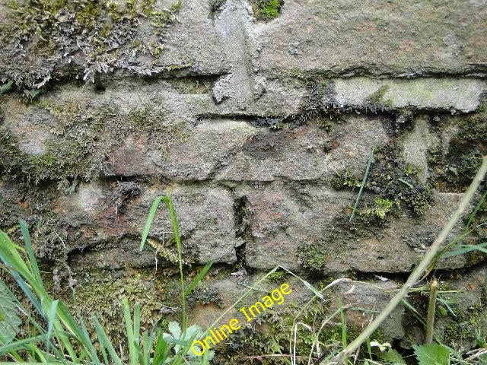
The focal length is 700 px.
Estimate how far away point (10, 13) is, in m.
0.733
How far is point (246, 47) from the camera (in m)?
0.747
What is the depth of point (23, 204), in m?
0.781
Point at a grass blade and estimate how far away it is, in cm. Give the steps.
Location: (30, 252)
Edge pixels: (20, 219), (42, 287)
Apparent span = √((42 − 20)² + (287 − 219)²) = 71 px
True span ≈ 6.8 cm
Distance = focal length × true span / apparent span = 700 × 6.8 / 71 = 67.0 cm
